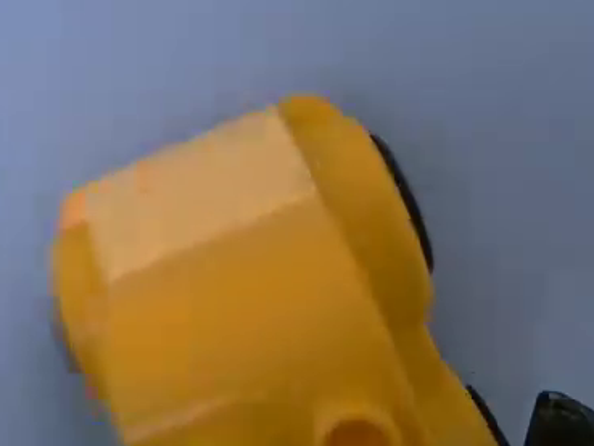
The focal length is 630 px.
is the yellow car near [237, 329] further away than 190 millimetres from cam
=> no
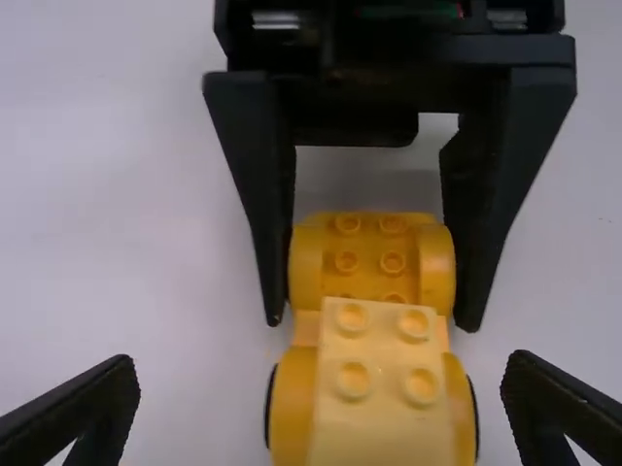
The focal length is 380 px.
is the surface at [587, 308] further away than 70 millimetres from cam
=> yes
